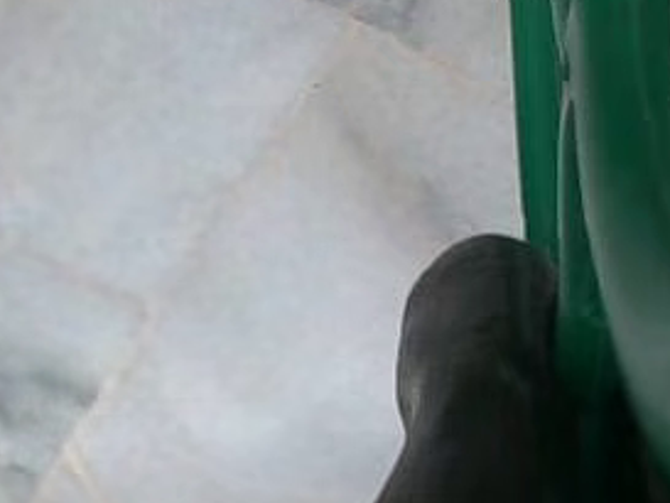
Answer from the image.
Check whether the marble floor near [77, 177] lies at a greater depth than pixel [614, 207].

Yes

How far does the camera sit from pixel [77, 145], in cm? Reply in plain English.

Looking through the camera, pixel [77, 145] is about 66.0 centimeters away.

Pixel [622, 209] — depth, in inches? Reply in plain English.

The estimated depth of pixel [622, 209] from the camera is 3.1 inches.

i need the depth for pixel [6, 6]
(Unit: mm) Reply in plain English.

Measured from the camera, pixel [6, 6] is 645 millimeters away.

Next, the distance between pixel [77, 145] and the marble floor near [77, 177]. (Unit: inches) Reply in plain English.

The distance from pixel [77, 145] to the marble floor near [77, 177] is 0.8 inches.

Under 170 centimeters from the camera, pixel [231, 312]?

Yes

